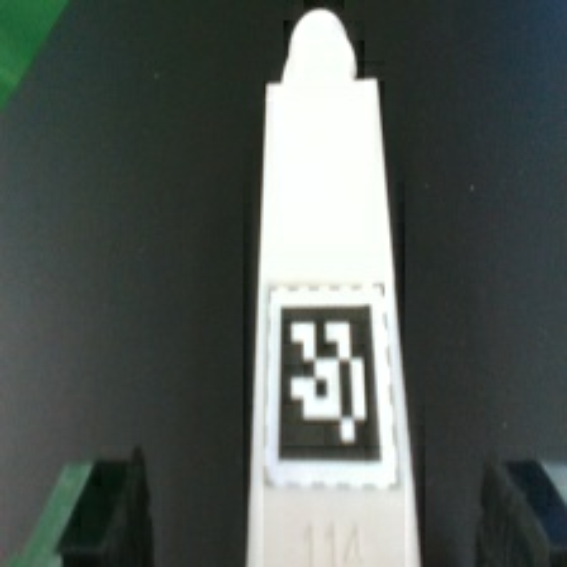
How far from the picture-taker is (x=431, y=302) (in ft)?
0.406

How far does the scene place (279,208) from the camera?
96 millimetres

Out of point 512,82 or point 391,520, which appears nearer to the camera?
point 391,520

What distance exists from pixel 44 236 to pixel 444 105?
0.482ft

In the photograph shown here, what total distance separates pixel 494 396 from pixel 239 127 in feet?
0.329

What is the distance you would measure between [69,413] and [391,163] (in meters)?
0.113

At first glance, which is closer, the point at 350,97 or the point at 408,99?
the point at 350,97

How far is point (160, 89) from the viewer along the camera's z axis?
0.162 meters

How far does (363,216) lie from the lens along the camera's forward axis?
94mm

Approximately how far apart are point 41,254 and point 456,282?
0.137 meters

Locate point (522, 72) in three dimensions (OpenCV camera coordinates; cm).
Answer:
(9.2, -4.6, 15.7)

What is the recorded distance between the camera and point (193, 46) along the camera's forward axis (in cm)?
17.0

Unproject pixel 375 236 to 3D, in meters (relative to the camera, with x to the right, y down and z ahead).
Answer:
(0.020, -0.006, 0.092)

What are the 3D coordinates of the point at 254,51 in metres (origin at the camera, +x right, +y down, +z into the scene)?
(-0.014, -0.053, 0.167)

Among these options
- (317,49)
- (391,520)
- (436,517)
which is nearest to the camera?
(391,520)

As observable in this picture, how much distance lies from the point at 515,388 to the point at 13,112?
188mm

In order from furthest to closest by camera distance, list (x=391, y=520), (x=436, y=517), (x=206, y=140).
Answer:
(x=206, y=140) > (x=436, y=517) > (x=391, y=520)

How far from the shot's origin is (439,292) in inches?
4.91

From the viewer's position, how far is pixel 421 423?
111 mm

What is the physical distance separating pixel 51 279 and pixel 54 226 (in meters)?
0.013

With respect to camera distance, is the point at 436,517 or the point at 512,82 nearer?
the point at 436,517

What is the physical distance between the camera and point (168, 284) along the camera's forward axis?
0.130 meters

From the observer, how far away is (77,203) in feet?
0.469
